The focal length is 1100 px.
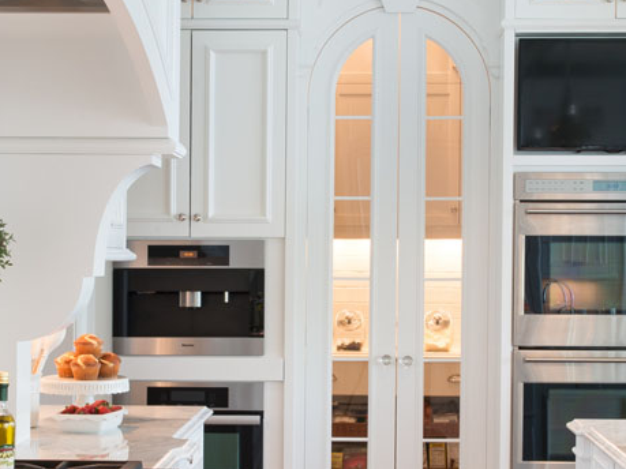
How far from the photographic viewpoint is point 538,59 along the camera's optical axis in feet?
14.0

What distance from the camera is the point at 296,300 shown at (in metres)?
4.32

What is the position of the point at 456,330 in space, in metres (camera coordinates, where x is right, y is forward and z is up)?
(0.57, 4.40, -0.39)

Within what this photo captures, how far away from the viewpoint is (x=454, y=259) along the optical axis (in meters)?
4.42

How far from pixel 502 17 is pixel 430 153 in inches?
23.4

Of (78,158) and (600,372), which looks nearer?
(78,158)

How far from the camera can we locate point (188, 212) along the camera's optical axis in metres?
4.31

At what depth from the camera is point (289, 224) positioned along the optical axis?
4315mm

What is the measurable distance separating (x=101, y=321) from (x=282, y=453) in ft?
2.92

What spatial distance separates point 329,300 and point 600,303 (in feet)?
3.47

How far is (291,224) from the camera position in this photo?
4.32 metres

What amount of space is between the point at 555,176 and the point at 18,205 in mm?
2247

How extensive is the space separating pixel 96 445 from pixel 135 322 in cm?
162

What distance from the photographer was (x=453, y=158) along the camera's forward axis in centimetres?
443

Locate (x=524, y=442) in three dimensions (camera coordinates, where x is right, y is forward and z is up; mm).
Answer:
(819, 4224, -807)

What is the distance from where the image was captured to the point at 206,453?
430cm

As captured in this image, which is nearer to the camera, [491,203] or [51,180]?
[51,180]

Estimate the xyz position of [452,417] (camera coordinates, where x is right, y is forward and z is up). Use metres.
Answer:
(0.56, 4.40, -0.74)

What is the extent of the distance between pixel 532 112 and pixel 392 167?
0.59m

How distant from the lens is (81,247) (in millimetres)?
2757

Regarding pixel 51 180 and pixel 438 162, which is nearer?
pixel 51 180
